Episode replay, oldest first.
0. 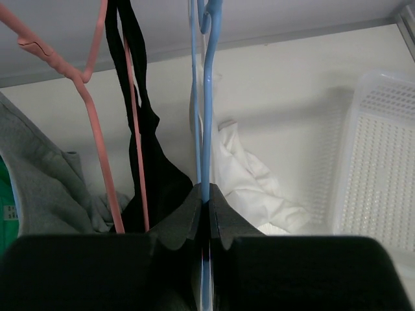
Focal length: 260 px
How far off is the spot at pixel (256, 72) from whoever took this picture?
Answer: Depth: 58.6 cm.
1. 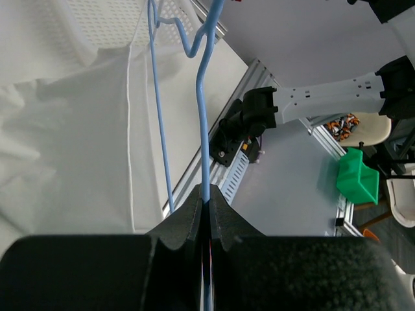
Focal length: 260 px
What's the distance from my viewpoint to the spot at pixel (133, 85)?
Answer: The camera is 51.7 cm from the spot at pixel (133, 85).
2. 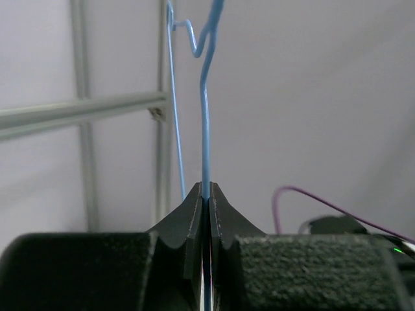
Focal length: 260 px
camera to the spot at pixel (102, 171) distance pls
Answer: 85.8 cm.
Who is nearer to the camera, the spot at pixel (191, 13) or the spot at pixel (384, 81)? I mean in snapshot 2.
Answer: the spot at pixel (384, 81)
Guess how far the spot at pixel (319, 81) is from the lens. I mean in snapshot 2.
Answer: I'd say 45.2 cm.
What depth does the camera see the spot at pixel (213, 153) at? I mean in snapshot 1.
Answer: Looks like 58.3 cm.
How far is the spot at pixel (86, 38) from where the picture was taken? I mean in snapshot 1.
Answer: 48.1 cm, roughly.
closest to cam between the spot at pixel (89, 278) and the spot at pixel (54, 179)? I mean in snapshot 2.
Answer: The spot at pixel (89, 278) is in front.
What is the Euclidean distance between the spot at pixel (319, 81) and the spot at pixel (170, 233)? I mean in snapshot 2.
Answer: I'd say 45.9 cm.
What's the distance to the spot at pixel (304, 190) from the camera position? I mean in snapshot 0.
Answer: 52.3 cm, roughly.
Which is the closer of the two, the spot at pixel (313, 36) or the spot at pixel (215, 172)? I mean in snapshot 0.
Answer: The spot at pixel (215, 172) is nearer.
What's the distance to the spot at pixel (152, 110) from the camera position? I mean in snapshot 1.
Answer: 52.8 cm or so.
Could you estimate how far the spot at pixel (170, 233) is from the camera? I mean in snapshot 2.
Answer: Its depth is about 7.8 cm.
